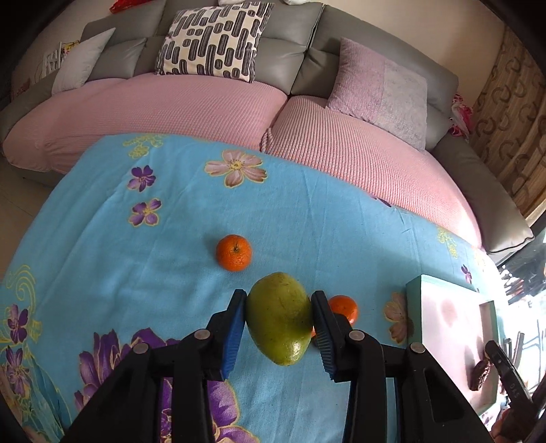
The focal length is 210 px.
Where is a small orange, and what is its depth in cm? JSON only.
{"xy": [234, 249], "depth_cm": 19.6}
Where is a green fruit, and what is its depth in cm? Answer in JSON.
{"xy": [279, 312], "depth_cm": 9.8}
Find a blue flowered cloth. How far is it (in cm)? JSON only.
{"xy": [114, 266], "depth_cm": 16.7}
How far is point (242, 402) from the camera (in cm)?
13.6
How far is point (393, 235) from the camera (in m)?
0.297
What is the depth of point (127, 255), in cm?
17.9
